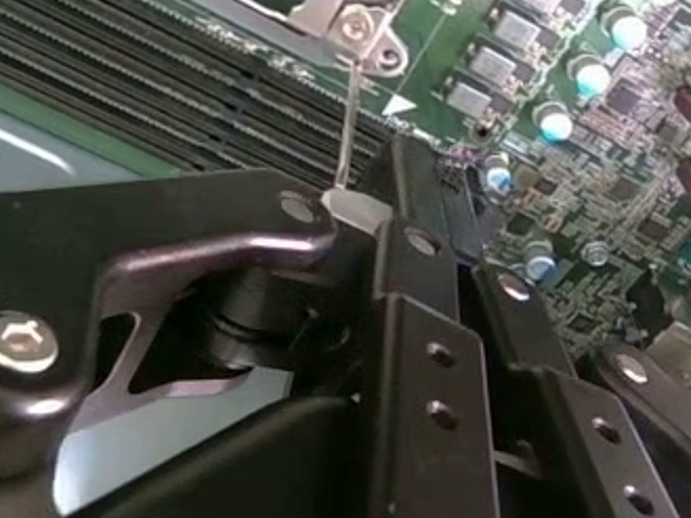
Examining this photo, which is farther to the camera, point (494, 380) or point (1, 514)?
point (494, 380)

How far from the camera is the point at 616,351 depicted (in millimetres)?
122

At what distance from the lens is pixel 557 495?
8.7 centimetres

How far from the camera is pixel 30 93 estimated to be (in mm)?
213

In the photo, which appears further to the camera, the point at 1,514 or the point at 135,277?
the point at 135,277

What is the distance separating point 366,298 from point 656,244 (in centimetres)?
15.8

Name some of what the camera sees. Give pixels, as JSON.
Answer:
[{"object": "thin wire lever", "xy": [349, 120]}]

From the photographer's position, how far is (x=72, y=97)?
214 mm

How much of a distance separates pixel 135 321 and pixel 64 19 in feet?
0.431

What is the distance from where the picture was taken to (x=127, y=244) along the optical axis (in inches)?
3.54

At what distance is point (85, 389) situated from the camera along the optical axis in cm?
7.3

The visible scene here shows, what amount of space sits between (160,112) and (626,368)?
143 mm

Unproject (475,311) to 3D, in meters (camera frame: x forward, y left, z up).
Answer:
(0.119, -0.019, -0.007)

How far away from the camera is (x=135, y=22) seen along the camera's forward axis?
203 mm

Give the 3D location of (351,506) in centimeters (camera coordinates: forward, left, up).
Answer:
(7.2, -0.1, -2.1)

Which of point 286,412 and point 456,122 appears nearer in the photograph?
point 286,412

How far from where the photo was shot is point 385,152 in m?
0.154

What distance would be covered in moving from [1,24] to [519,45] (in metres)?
0.127
